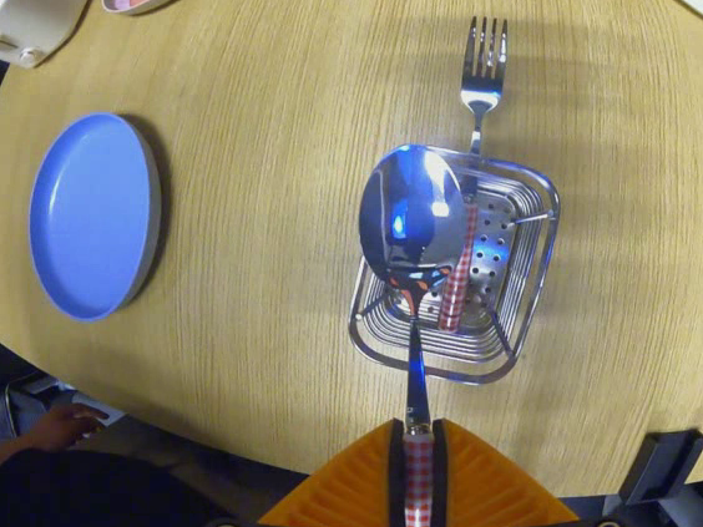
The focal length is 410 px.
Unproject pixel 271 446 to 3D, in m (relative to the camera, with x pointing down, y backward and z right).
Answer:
(0.173, -0.304, -0.072)

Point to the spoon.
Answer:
[409, 219]

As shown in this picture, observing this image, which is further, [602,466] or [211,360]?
[211,360]

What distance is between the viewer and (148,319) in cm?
33.1

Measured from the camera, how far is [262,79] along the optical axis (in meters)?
0.28

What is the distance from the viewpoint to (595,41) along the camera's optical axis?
0.688 ft

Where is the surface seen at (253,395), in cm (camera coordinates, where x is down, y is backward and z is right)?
(11.9, -30.3, -8.1)

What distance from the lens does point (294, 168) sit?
0.918 feet

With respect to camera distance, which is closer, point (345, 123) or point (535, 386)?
point (535, 386)

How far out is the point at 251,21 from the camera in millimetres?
286

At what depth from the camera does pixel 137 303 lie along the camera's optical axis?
33.3 cm

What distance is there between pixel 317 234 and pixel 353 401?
5.41 inches

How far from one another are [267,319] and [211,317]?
5.2cm

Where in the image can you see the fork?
[480, 95]

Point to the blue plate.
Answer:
[91,212]

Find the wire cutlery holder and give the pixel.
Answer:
(526, 263)

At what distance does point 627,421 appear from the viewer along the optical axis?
22.0 centimetres

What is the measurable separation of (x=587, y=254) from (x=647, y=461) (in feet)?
0.60

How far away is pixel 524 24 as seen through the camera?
22.4 centimetres

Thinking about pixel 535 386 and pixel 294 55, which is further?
pixel 294 55

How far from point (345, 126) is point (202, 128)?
12.4cm
